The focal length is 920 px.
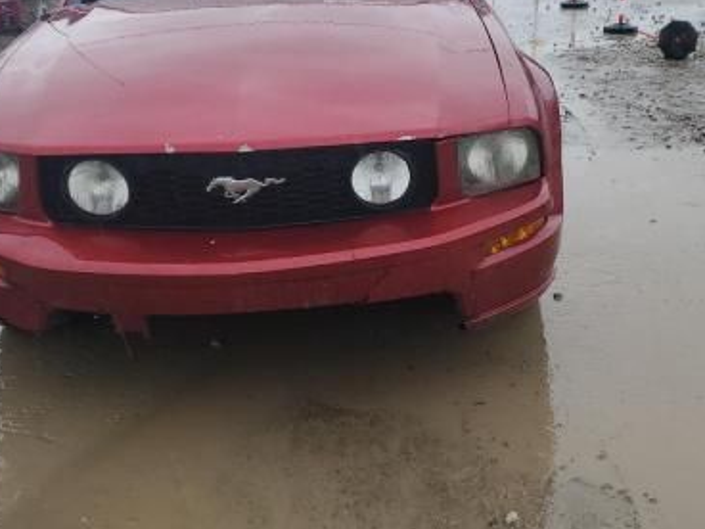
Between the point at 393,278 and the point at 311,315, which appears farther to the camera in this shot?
the point at 311,315

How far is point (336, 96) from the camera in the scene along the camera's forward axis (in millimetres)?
2442

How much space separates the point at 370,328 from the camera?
10.1 feet

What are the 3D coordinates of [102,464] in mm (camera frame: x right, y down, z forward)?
(-670, 534, 2528)

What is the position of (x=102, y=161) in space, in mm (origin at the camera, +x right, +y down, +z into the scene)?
(-643, -265, 2362)

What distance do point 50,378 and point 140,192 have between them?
0.88 m

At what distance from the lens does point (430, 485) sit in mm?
2393

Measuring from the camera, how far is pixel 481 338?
3066 millimetres

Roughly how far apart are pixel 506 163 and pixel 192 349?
1.22 meters

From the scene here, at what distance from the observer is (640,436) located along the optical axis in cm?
256

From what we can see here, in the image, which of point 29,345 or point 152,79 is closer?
point 152,79

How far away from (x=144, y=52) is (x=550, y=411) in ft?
5.29

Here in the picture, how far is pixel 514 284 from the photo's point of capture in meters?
2.51

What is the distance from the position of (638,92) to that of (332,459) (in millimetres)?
4744

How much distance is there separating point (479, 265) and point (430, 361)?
1.97 ft

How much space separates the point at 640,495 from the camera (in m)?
2.33

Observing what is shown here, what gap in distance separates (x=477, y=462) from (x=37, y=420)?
1.27 meters

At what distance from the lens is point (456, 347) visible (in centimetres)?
301

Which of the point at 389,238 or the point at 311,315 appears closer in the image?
the point at 389,238

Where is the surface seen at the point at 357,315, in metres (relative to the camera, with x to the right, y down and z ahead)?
(0.02, 0.17, 3.12)

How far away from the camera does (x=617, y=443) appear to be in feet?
8.33
